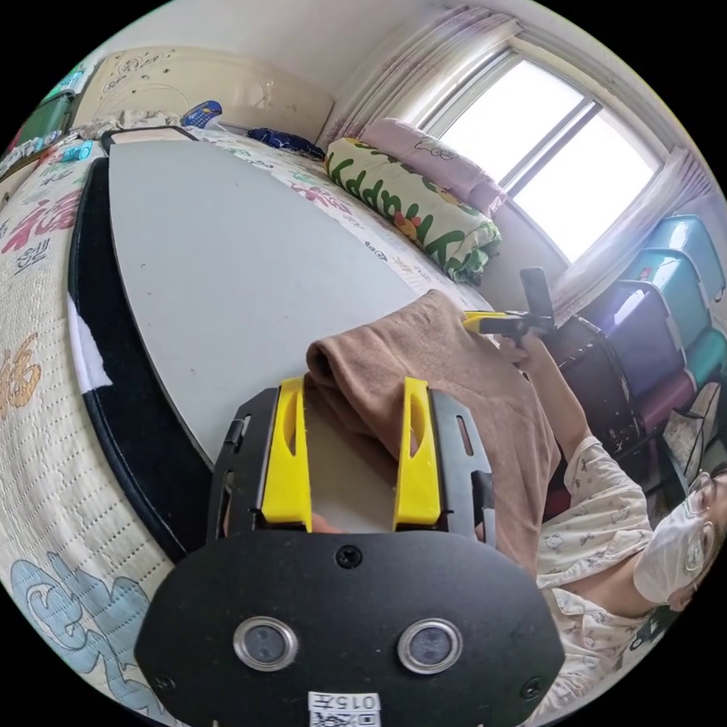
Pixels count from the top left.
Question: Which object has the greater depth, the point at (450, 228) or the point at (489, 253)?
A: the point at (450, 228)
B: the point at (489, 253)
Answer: B: the point at (489, 253)

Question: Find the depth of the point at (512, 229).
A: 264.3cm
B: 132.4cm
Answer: B: 132.4cm

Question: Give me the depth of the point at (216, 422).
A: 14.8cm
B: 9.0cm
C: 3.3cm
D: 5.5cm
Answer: A: 14.8cm

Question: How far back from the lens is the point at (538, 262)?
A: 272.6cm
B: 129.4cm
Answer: B: 129.4cm

